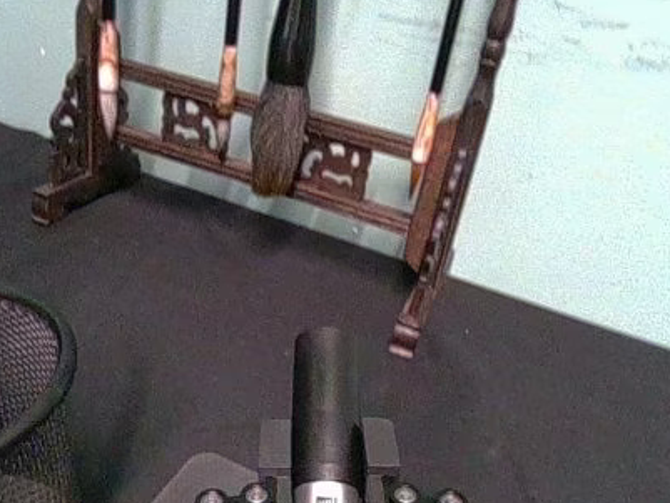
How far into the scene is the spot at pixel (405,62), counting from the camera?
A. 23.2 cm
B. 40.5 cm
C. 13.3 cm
B. 40.5 cm
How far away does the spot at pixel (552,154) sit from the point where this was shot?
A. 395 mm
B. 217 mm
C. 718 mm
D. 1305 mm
A. 395 mm
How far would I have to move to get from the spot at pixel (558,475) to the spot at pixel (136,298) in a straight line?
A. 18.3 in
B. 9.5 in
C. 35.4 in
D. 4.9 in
B. 9.5 in
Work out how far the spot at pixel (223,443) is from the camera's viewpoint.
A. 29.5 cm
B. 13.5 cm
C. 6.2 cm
A. 29.5 cm
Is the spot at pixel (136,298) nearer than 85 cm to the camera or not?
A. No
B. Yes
B. Yes
